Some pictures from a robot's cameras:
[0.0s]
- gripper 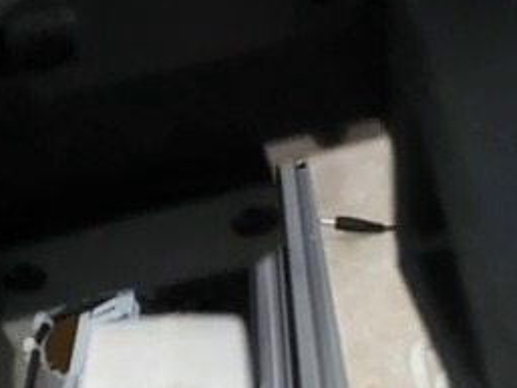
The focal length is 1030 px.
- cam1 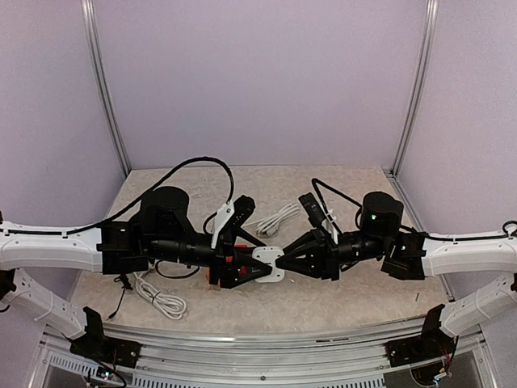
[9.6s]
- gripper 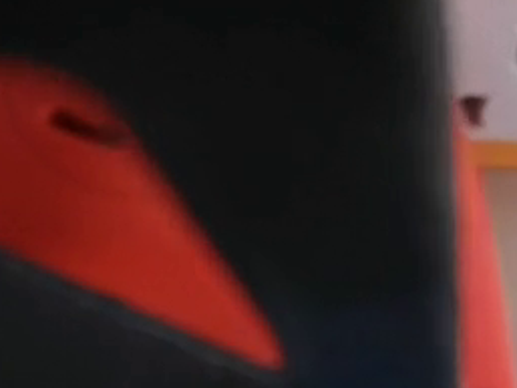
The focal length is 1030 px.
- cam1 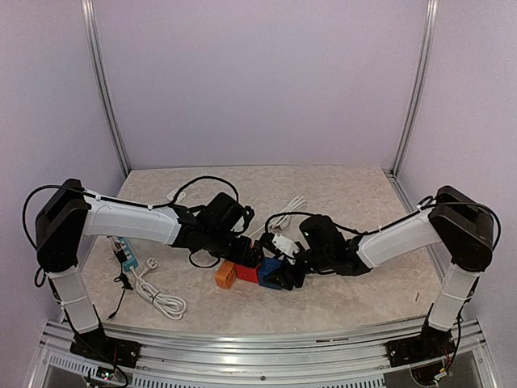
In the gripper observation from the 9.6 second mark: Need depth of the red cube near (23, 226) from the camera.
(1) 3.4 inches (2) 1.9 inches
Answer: (1) 3.4 inches
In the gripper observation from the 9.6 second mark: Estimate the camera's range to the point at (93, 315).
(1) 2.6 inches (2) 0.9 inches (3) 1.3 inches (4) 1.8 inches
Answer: (1) 2.6 inches
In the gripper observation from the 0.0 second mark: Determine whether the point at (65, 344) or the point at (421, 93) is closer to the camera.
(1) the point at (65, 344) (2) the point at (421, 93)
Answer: (2) the point at (421, 93)
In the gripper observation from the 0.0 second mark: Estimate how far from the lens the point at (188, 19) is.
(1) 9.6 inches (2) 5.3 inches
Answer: (2) 5.3 inches
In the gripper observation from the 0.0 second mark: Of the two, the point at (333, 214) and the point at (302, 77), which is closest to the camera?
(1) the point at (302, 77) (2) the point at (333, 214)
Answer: (1) the point at (302, 77)
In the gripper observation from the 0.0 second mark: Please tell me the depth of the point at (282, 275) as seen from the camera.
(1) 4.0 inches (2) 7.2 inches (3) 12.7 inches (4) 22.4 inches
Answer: (4) 22.4 inches
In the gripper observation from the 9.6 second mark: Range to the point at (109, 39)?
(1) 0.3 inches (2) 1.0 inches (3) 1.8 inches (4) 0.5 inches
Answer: (2) 1.0 inches
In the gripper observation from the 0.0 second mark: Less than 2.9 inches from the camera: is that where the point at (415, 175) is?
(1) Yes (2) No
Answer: (2) No
